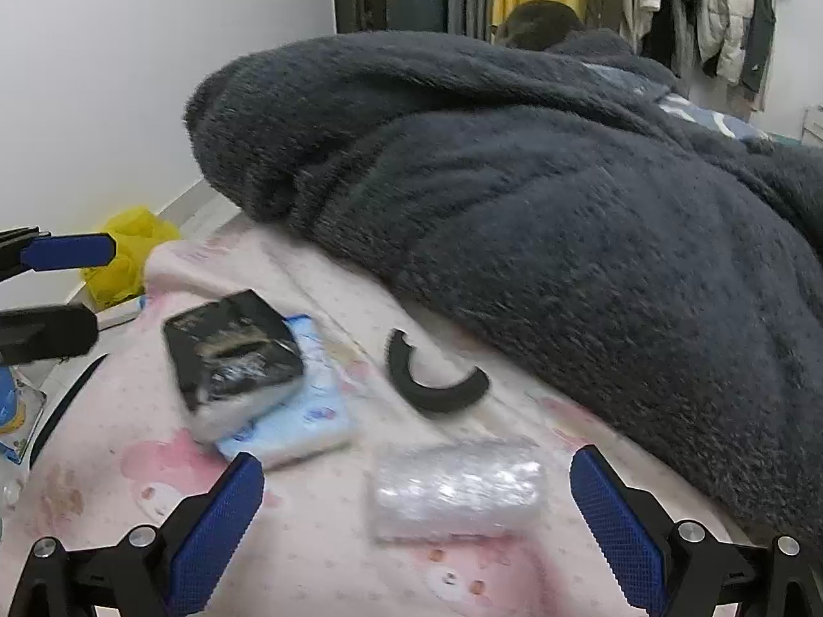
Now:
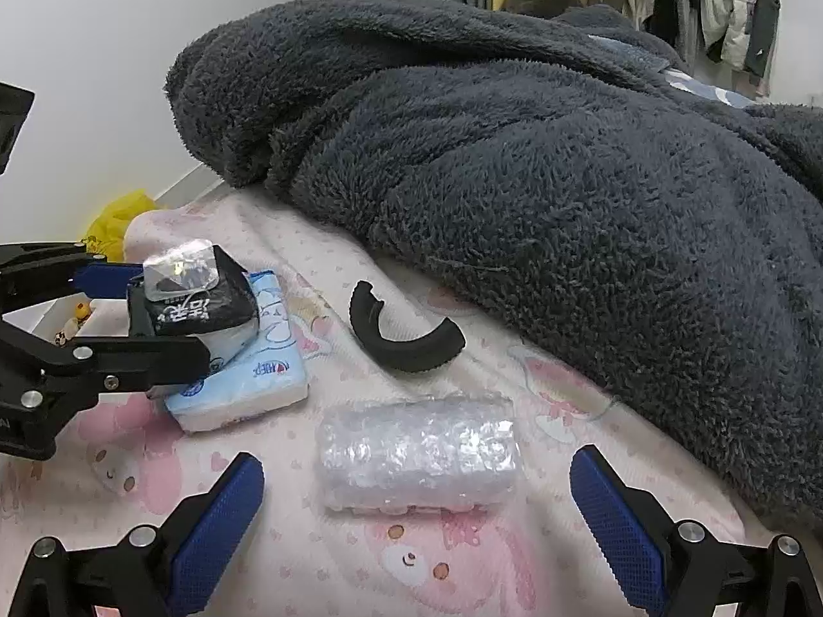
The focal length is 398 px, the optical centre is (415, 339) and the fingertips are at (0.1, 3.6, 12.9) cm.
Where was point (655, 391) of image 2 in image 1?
[656, 429]
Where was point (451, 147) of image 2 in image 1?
[477, 202]
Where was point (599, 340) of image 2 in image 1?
[607, 385]
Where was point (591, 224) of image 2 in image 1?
[605, 285]
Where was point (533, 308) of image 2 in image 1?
[550, 355]
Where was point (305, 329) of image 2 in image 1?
[343, 372]
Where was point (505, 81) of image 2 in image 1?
[523, 131]
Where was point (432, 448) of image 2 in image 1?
[473, 487]
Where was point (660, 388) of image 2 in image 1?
[660, 426]
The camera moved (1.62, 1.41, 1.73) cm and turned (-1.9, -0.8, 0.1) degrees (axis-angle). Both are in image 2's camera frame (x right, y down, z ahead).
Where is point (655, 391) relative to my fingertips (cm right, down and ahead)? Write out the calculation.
In image 1: (656, 429)
Lens distortion: too large to triangulate
Estimated depth ≈ 12.5 cm
Right of the camera ≈ 8.8 cm
Down from the camera ≈ 1.9 cm
Offset = (right, down, depth) - fingertips = (8.8, 1.9, 12.5) - (0.1, 3.6, 12.9) = (8.7, -1.7, -0.4) cm
Is that point where the fingertips would close? no
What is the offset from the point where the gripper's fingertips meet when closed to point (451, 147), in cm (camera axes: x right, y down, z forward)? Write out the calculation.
In image 1: (477, 202)
Lens distortion: too large to triangulate
Estimated depth ≈ 16.8 cm
Right of the camera ≈ 1.7 cm
Down from the camera ≈ -8.9 cm
Offset = (right, down, depth) - fingertips = (1.7, -8.9, 16.8) - (0.1, 3.6, 12.9) = (1.6, -12.5, 3.9) cm
Is that point where the fingertips would close? no
